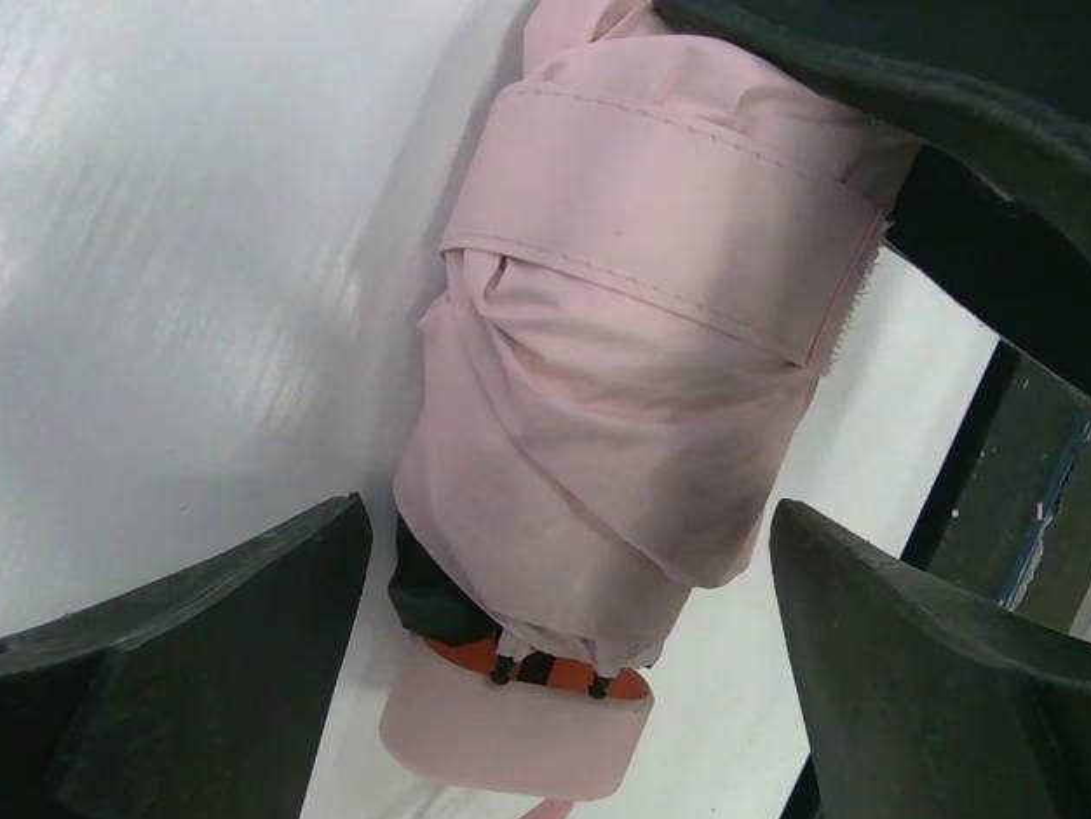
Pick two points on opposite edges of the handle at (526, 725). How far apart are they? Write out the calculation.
True size ≈ 5.2 cm
Endpoints: (387, 696), (634, 748)
Size in pixels = √((634 - 387)² + (748 - 696)²) = 252 px
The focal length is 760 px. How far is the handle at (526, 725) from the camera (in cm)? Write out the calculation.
Depth = focal length × true size / size in pixels = 760 × 5.2 / 252 = 15.7 cm
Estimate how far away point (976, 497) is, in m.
0.28
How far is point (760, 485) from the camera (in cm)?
14.0
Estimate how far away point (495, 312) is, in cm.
12.3
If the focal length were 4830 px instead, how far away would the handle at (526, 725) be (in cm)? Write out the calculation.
Depth = focal length × true size / size in pixels = 4830 × 5.2 / 252 = 99.7 cm
